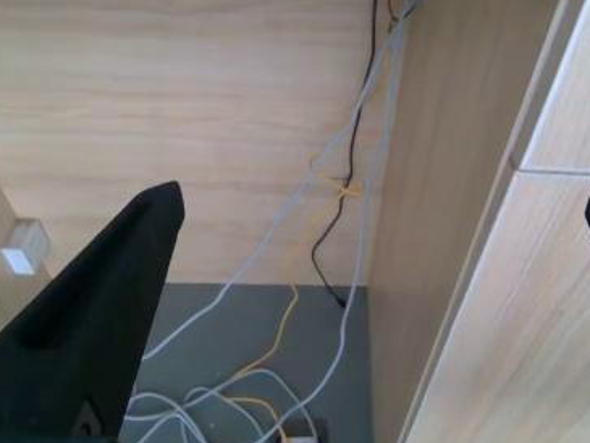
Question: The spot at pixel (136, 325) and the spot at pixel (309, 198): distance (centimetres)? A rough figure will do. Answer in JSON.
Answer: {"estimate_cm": 98}

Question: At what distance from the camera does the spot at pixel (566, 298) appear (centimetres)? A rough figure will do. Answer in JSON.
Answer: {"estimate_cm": 45}

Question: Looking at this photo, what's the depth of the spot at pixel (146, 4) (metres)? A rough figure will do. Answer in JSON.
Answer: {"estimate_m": 0.83}

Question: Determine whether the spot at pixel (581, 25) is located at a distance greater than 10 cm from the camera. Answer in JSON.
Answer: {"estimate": true}

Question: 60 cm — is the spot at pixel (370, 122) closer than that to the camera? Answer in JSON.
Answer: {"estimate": false}

